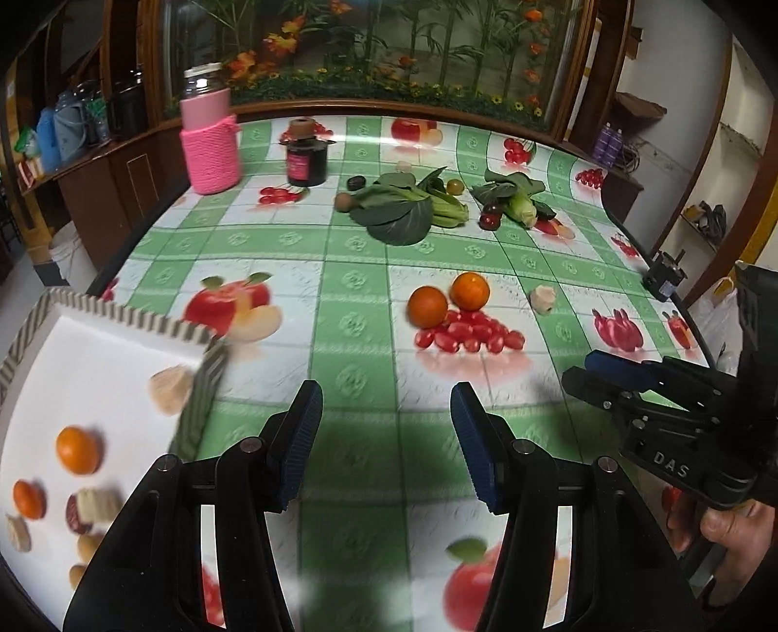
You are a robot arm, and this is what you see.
The brighter orange seen at (468, 292) — how wide is it in reality? Around 3.3 cm
Which one is farther, camera-wise: the brighter orange seen at (468, 292) or the dark jar seen at (306, 152)? The dark jar
